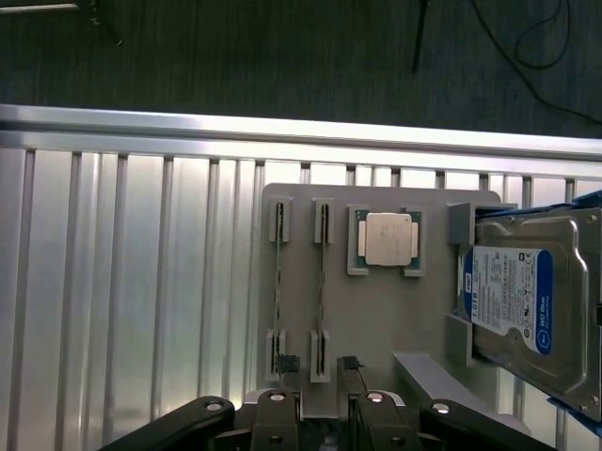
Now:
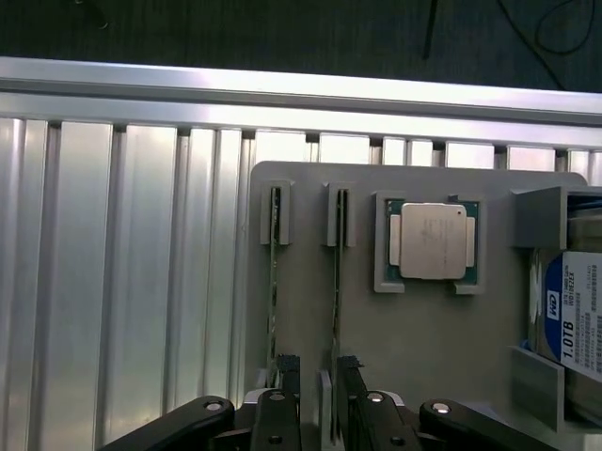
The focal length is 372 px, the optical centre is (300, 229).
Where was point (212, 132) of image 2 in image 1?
[234, 161]
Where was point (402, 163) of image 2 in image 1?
[369, 184]
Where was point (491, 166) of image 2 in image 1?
[433, 186]
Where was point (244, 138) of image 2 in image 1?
[256, 166]
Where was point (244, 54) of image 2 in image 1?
[247, 69]
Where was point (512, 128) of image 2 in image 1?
[448, 158]
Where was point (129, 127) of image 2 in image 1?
[175, 158]
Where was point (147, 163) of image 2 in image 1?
[188, 185]
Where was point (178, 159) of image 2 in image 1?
[210, 181]
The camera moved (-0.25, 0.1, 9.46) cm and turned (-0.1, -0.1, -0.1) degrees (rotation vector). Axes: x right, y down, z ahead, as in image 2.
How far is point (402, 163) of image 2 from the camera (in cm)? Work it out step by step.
Match in image 1: (369, 184)
Lens distortion: small
With the camera's turn undone = (369, 184) rotated by (0.1, 0.1, 0.1) degrees = (370, 183)
Shift in x = 370 − 402 = -32 px
Pixels from centre = 370 − 300 = 70 px
Depth = (focal length × move right − pixels from centre × move ahead) / shift = (372 × (-0.25) − 70 × 9.46) / (-32) = (-93 − 662.2) / (-32) = -755.2 / (-32) = 23.6 cm
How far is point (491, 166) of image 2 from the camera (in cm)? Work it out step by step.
Match in image 1: (433, 186)
Lens distortion: small
With the camera's turn undone = (433, 186) rotated by (0.1, 0.1, 0.1) degrees = (434, 186)
Shift in x = 434 − 491 = -57 px
Pixels from centre = 434 − 300 = 134 px
Depth = (focal length × move right − pixels from centre × move ahead) / shift = (372 × (-0.25) − 134 × 9.46) / (-57) = (-93 − 1267.64) / (-57) = -1360.64 / (-57) = 23.9 cm
